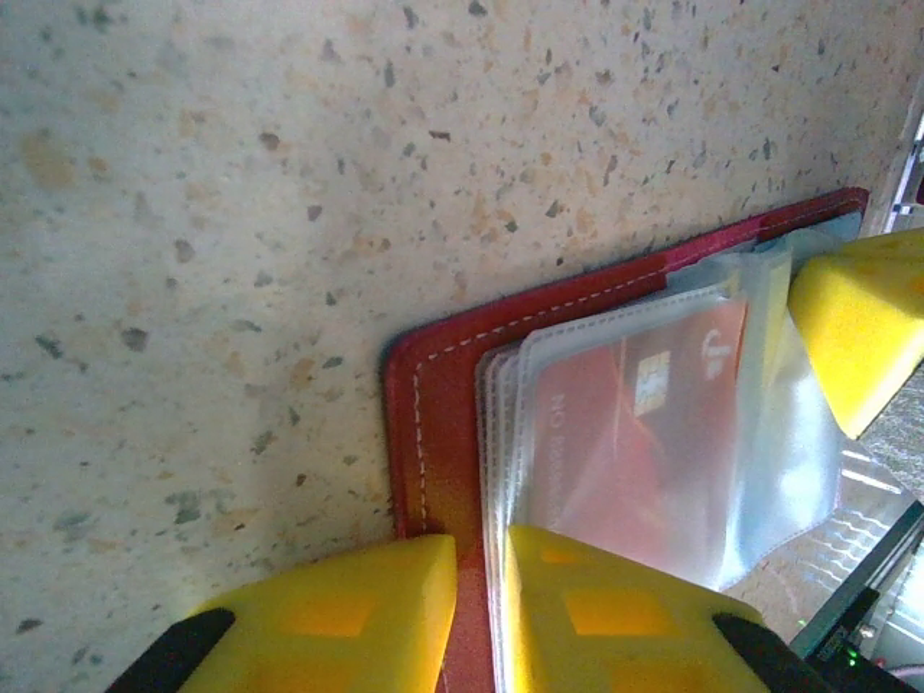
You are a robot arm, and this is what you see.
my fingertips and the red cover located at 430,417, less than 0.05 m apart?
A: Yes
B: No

A

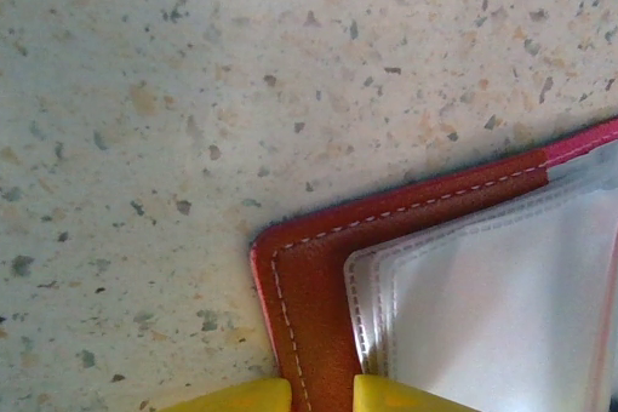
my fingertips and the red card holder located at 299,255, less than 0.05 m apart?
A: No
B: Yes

B

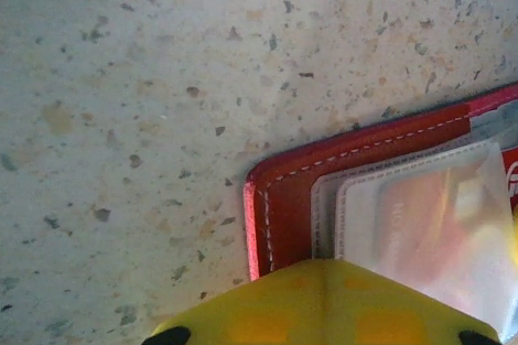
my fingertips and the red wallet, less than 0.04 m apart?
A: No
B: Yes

B

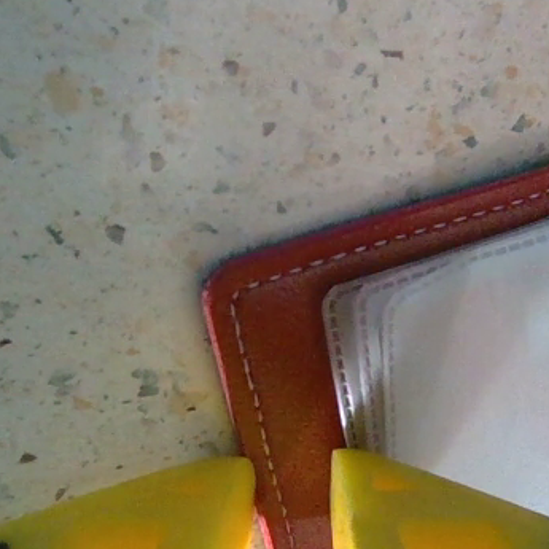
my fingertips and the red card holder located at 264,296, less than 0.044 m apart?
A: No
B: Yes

B

